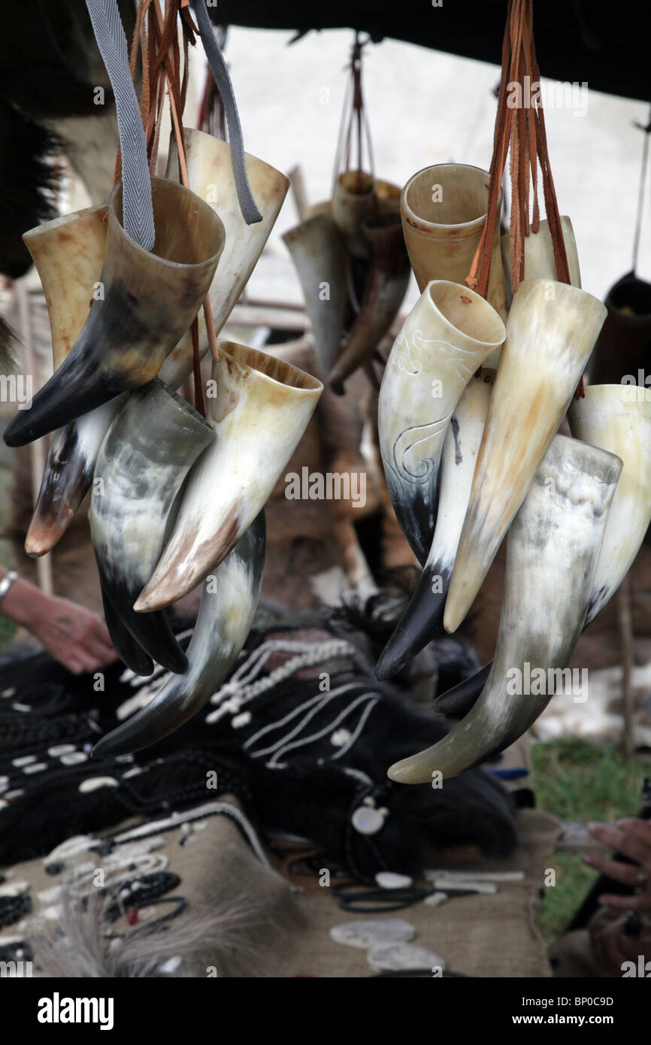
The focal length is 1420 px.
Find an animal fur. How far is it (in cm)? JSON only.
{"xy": [149, 951], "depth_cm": 157.4}
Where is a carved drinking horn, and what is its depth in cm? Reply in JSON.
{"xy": [533, 605], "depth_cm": 106.9}
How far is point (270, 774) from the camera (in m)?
2.01
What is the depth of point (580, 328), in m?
1.08
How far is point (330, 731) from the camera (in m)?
2.05
